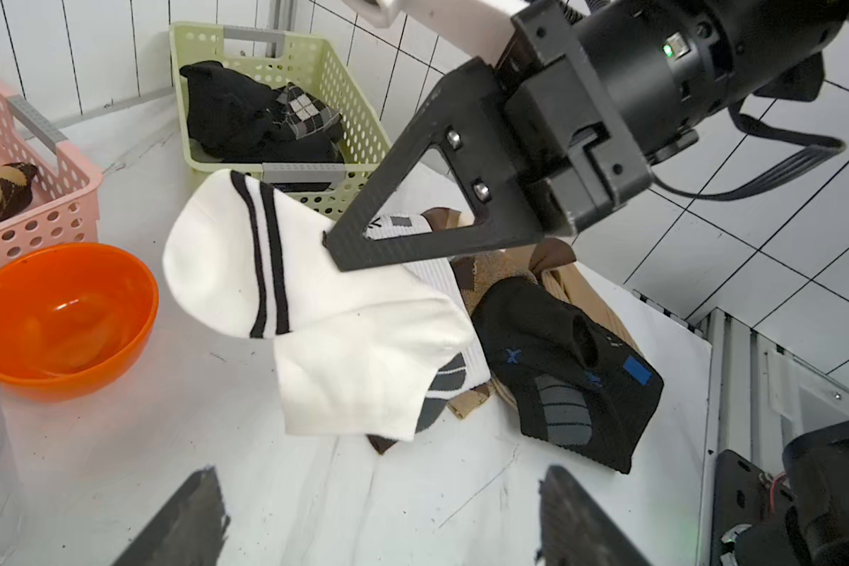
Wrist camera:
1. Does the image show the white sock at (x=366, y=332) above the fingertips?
Yes.
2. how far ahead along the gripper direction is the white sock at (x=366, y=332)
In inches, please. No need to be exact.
4 inches forward.
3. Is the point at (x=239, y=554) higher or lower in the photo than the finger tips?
Lower.
